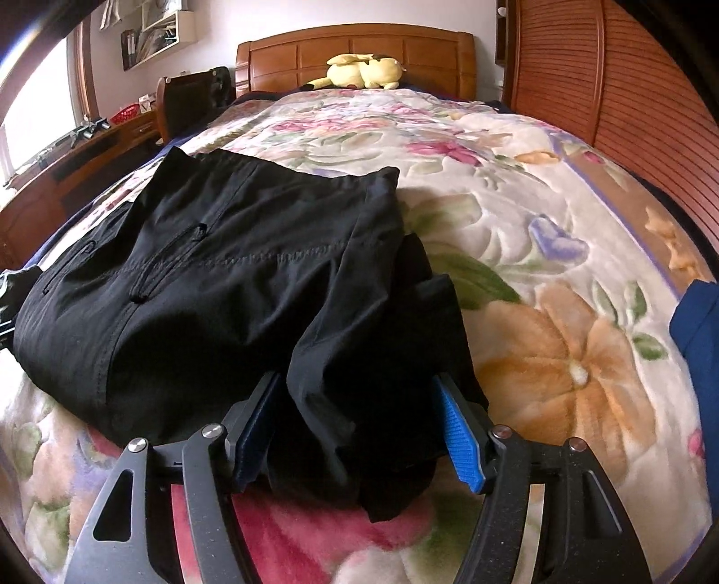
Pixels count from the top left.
Query: Depth to the yellow plush, please. If something is missing from the image, reply can't see it.
Result: 100.0 cm
